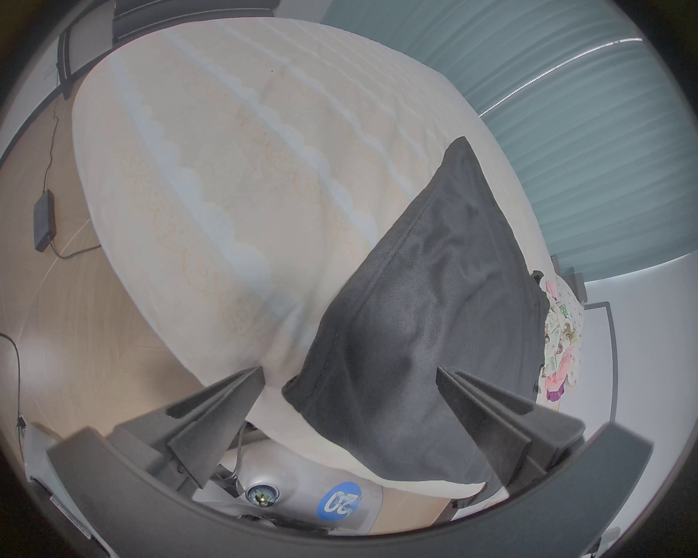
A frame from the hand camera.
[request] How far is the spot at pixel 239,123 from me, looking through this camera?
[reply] Depth: 3.7 inches.
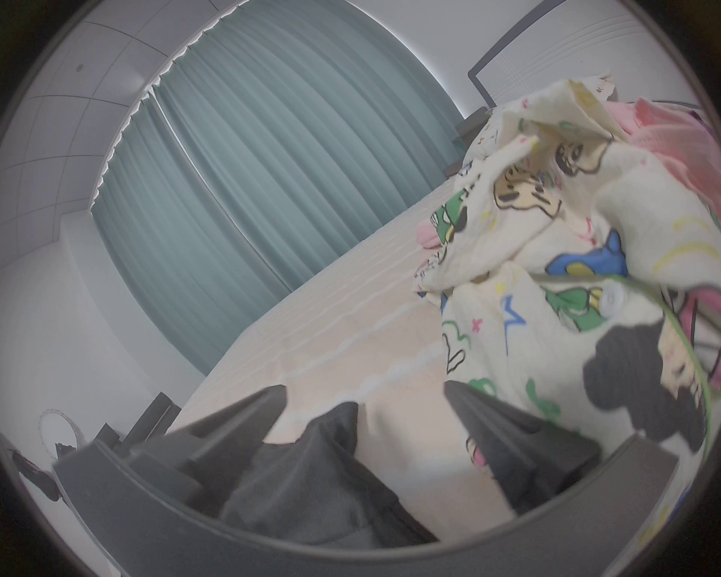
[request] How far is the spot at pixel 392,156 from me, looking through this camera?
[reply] Depth: 43.8 inches.
